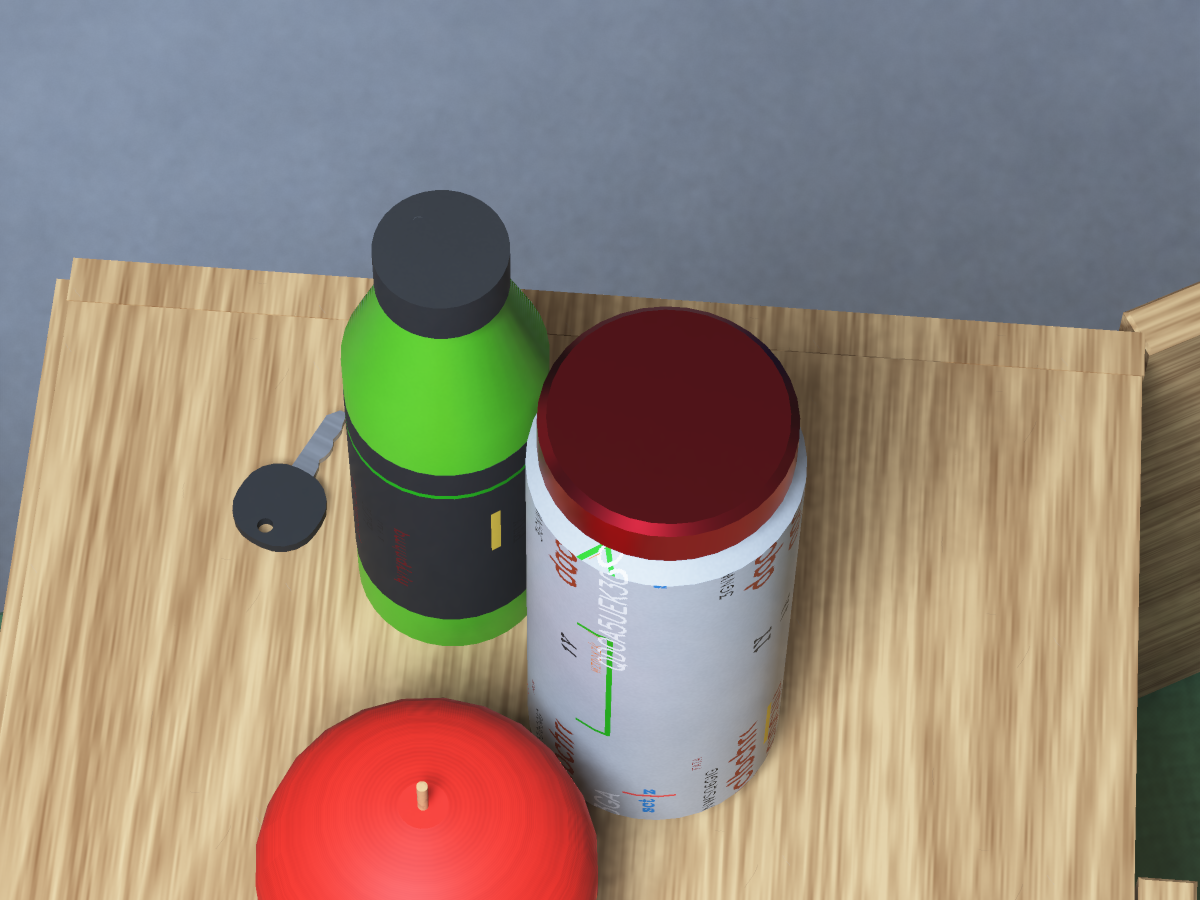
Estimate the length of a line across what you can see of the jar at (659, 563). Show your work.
Real size ≈ 5.9 cm
Edge pixels: (526, 563), (796, 563)
Size in pixels = 796 − 526 = 270 px
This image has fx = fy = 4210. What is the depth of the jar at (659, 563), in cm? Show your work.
Depth = focal length × real size / size in pixels = 4210 × 5.9 / 270 = 92.0 cm
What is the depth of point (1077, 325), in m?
2.20
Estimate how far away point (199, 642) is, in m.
1.03
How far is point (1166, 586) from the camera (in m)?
1.21
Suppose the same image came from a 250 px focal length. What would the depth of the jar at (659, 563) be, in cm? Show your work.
Depth = focal length × real size / size in pixels = 250 × 5.9 / 270 = 5.5 cm
